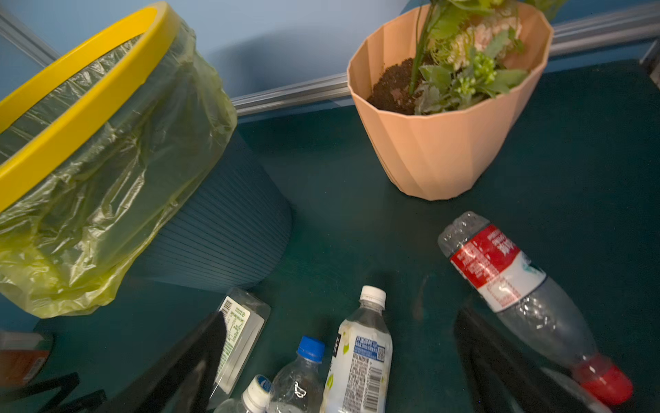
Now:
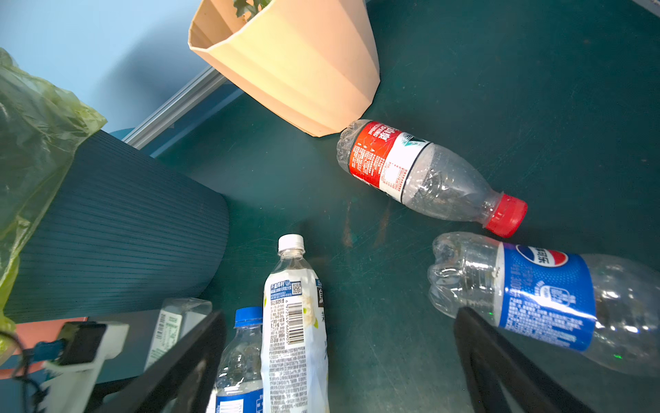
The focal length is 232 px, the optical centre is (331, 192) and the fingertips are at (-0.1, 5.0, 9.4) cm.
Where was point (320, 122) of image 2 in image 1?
[421, 187]
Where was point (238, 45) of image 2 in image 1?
[414, 124]
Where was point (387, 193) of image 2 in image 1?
[483, 296]
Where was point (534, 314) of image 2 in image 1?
out of view
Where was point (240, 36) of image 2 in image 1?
[422, 120]
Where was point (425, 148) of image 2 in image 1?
[545, 281]
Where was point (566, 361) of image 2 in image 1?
out of view
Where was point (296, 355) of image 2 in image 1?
out of view
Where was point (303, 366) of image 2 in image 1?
out of view
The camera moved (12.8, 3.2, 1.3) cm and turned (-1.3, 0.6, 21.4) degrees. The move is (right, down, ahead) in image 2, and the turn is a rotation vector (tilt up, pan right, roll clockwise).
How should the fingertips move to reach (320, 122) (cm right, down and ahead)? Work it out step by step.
In image 1: (421, 187)
Lens distortion: small
Corrected for the turn = (421, 187) rotated by (1.3, -0.6, -21.4) degrees = (410, 150)
Disparity in x = 410 - 320 = 90 px
Pixels from centre = 410 - 331 = 79 px
Depth = (focal length · move right - pixels from centre · move ahead) / disparity = (232 · 12.8 - 79 · 1.3) / 90 = (2969.6 - 102.7) / 90 = 2866.9 / 90 = 31.9 cm
Right of the camera ≈ -1.5 cm
Down from the camera ≈ -9.0 cm
From the fingertips = (right, down, depth) - fingertips = (-1.5, -9.0, 31.9) - (-0.1, 5.0, 9.4) = (-1.4, -14.0, 22.5) cm
Between the fingers? no
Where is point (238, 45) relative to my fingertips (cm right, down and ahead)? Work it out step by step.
In image 1: (414, 124)
Lens distortion: small
Corrected for the turn = (414, 124) rotated by (1.3, -0.6, -21.4) degrees = (380, 93)
Disparity in x = 380 - 238 = 142 px
Pixels from centre = 380 - 331 = 49 px
Depth = (focal length · move right - pixels from centre · move ahead) / disparity = (232 · 12.8 - 49 · 1.3) / 142 = (2969.6 - 63.7) / 142 = 2905.9 / 142 = 20.5 cm
Right of the camera ≈ -8.3 cm
Down from the camera ≈ -12.2 cm
From the fingertips = (right, down, depth) - fingertips = (-8.3, -12.2, 20.5) - (-0.1, 5.0, 9.4) = (-8.2, -17.2, 11.1) cm
Between the fingers? no
